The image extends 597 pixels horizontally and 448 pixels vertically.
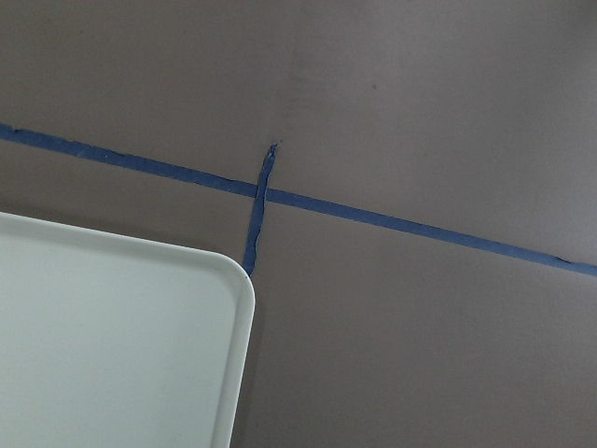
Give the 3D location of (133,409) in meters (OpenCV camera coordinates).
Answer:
(-0.107, 0.118, 0.281)

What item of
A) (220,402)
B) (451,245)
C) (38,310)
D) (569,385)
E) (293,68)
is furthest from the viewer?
(569,385)

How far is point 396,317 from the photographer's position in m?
0.35

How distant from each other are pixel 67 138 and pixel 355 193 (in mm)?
211

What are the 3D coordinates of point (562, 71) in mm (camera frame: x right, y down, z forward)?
(264, -156, 434)

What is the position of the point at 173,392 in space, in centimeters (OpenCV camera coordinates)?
(-8.4, 11.0, 28.9)

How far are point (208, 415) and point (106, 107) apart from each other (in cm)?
22.1

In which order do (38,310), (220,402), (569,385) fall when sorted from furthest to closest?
1. (569,385)
2. (220,402)
3. (38,310)

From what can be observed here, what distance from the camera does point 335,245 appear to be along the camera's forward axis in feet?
1.11

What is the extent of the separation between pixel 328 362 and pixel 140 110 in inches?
9.01

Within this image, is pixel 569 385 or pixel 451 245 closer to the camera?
pixel 451 245

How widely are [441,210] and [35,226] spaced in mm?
305

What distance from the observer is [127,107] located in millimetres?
302

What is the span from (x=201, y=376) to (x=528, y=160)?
346 mm

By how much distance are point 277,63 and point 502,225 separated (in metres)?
0.24

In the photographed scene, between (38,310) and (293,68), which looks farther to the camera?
(293,68)

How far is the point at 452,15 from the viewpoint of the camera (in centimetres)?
39.9

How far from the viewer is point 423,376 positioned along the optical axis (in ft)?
1.15

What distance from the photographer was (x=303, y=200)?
335mm

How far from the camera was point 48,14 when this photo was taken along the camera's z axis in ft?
0.96

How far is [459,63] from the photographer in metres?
0.40

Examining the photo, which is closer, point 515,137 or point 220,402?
point 220,402

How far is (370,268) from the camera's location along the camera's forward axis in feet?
1.14
